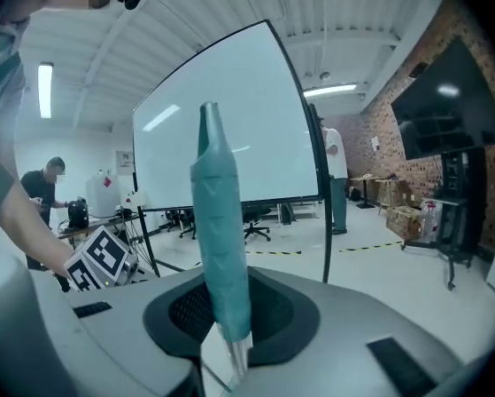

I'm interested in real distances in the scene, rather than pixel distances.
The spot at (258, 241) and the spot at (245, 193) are 1681 millimetres apart.
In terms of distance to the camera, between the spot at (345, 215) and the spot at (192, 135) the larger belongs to the spot at (345, 215).
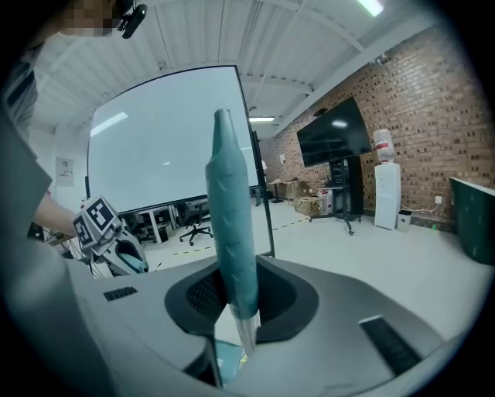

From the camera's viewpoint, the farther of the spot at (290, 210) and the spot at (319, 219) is the spot at (290, 210).
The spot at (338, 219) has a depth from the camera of 1650 millimetres.
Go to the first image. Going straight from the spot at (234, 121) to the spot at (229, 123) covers 22 millimetres.
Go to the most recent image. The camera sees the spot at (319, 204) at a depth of 2054 millimetres.
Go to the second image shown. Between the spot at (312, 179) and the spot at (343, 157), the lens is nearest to the spot at (343, 157).
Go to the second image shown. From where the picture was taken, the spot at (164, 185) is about 547 millimetres away.
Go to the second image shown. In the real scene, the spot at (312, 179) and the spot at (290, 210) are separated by 966 millimetres, point to point.
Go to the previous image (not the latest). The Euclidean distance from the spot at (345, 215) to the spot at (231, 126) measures 2105 millimetres.
